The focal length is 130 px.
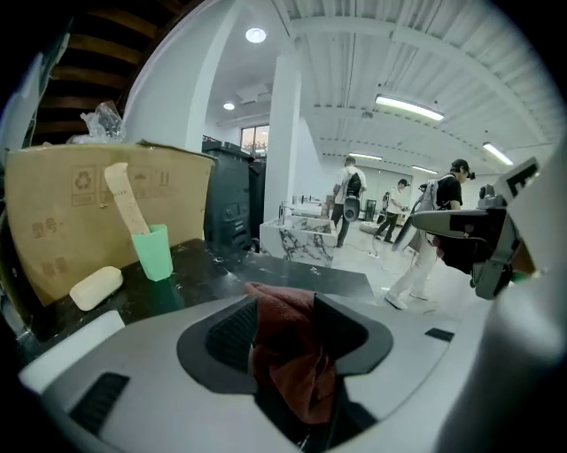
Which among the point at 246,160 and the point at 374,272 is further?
the point at 374,272

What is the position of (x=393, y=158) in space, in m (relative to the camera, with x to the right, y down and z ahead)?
(4.033, -2.576, 3.828)

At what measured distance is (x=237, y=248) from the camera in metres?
1.093

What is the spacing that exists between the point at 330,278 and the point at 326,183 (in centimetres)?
579.1

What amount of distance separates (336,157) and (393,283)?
521.4 cm

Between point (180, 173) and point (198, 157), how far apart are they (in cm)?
7.4

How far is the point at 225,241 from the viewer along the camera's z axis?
3.134 feet

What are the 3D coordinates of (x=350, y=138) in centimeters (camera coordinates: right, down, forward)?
(198.0, -272.3, 337.8)

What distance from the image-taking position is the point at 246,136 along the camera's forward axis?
5.807m

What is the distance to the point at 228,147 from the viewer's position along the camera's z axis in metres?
0.781

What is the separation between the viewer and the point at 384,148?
11.042 feet

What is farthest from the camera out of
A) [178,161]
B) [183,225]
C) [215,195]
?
[215,195]

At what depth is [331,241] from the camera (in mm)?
694

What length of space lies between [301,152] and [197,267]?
6.289 m

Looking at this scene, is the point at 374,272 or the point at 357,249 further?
the point at 357,249

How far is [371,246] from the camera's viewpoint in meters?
2.674

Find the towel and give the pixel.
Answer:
(289, 354)

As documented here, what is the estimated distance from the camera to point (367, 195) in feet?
16.808
